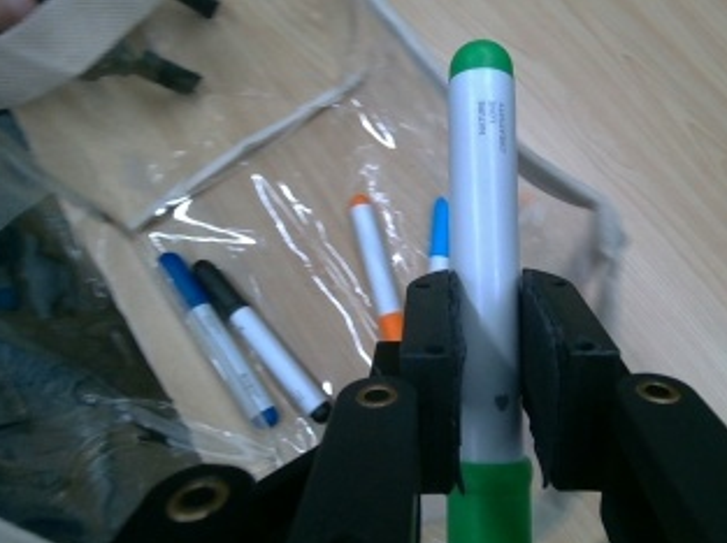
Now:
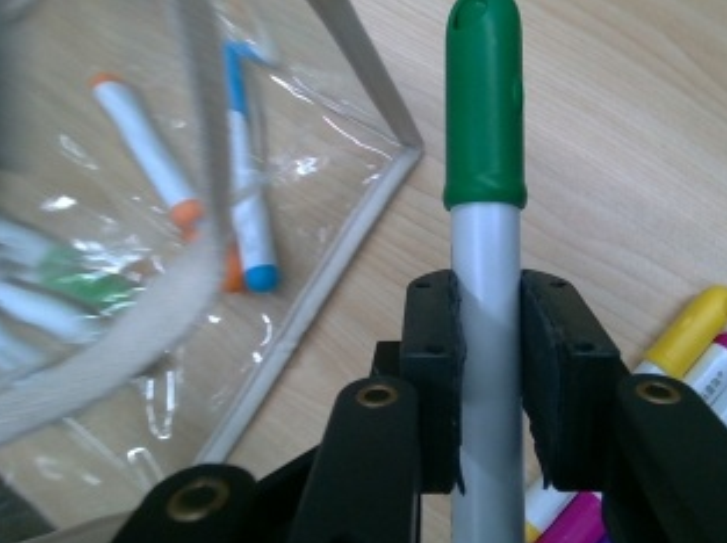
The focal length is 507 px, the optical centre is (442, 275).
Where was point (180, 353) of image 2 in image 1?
hidden
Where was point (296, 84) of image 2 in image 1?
hidden
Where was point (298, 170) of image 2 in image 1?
hidden
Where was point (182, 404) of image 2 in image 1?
hidden
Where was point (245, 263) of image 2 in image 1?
hidden
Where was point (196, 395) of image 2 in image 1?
hidden
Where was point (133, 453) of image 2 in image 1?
hidden
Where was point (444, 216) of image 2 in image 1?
hidden
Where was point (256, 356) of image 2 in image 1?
hidden
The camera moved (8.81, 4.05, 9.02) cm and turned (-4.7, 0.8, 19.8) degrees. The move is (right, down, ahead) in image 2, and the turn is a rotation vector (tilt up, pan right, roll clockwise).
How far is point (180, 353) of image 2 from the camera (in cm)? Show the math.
In image 1: hidden, so can't triangulate
Estimated depth ~ 23.3 cm
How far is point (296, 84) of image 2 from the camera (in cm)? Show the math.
In image 1: hidden, so can't triangulate
Estimated depth ~ 25.8 cm
